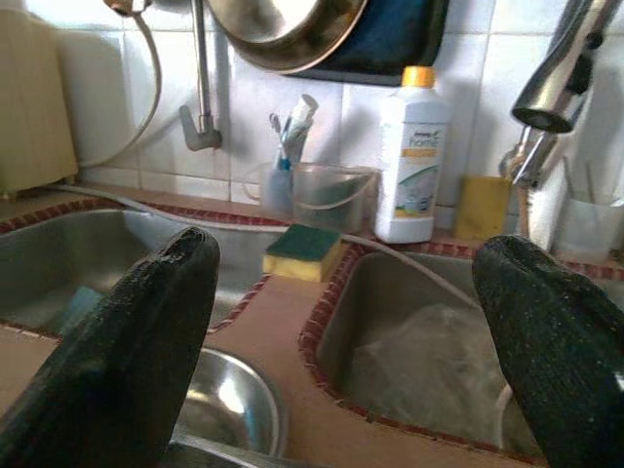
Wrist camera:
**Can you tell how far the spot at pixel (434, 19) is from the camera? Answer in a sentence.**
The range from the camera to the spot at pixel (434, 19) is 0.478 m.

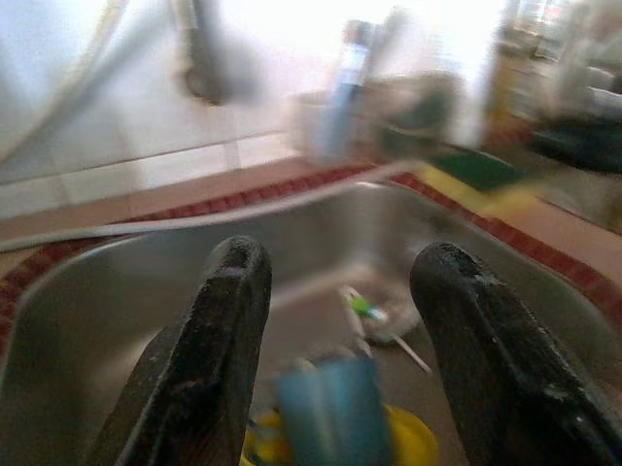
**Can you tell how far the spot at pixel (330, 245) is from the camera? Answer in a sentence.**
The range from the camera to the spot at pixel (330, 245) is 0.477 m.

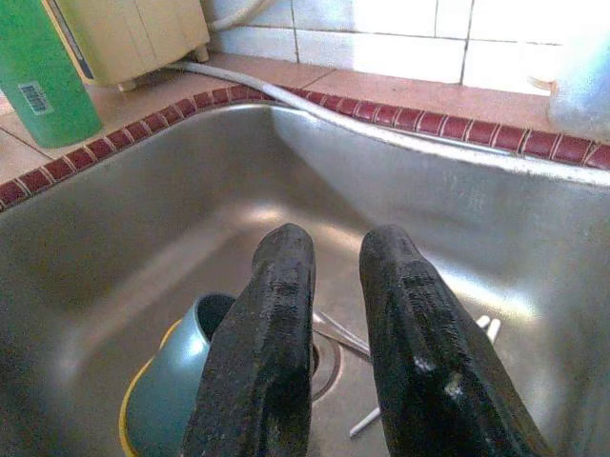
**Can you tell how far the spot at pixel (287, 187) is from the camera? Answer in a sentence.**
The range from the camera to the spot at pixel (287, 187) is 0.418 m.

